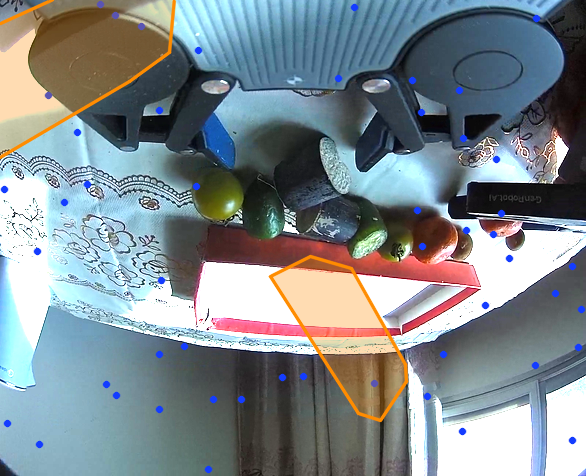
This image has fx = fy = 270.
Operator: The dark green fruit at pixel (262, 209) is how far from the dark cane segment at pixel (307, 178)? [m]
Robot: around 0.046 metres
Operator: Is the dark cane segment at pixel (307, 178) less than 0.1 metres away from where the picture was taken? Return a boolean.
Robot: false
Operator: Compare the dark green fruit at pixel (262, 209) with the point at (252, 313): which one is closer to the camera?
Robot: the dark green fruit at pixel (262, 209)
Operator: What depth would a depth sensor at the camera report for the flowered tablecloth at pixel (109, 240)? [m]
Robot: around 0.247 metres
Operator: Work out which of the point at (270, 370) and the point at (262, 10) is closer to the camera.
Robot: the point at (262, 10)
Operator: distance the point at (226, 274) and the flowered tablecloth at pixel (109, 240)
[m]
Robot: around 0.139 metres
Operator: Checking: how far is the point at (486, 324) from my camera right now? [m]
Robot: around 0.739 metres
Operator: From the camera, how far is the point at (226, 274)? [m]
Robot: around 0.296 metres
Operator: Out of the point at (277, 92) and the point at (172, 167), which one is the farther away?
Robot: the point at (172, 167)
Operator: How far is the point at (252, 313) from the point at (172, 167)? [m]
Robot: around 0.257 metres
